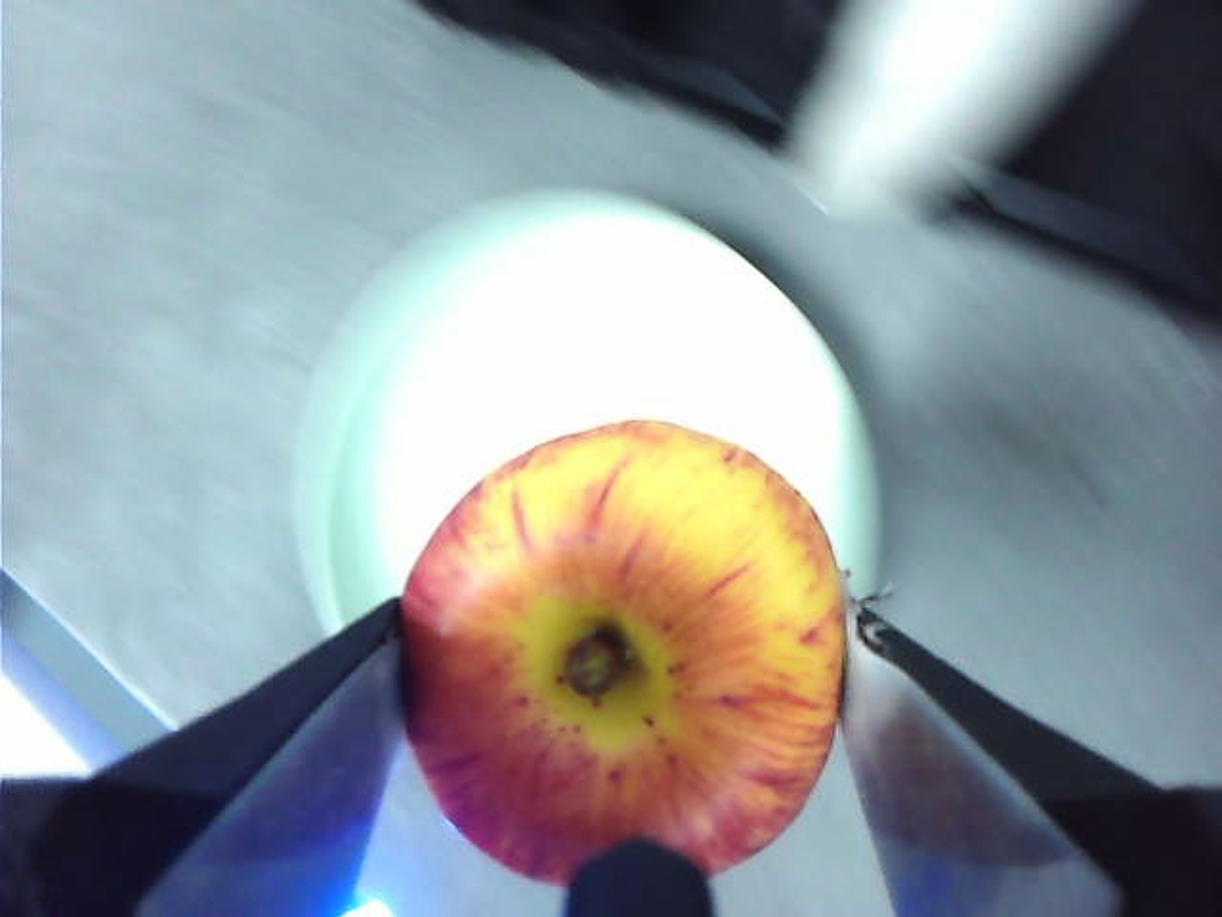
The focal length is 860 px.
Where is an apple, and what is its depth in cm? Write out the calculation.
Pixel: (625, 606)
Edges: (406, 660), (843, 640)
Apparent size = sqrt((843 - 406)**2 + (660 - 640)**2) = 437 px
True size ~ 6.1 cm
Depth = focal length * true size / apparent size = 860 * 6.1 / 437 = 12.0 cm
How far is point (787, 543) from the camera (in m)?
0.12
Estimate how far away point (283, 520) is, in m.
0.36
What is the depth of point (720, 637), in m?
0.12
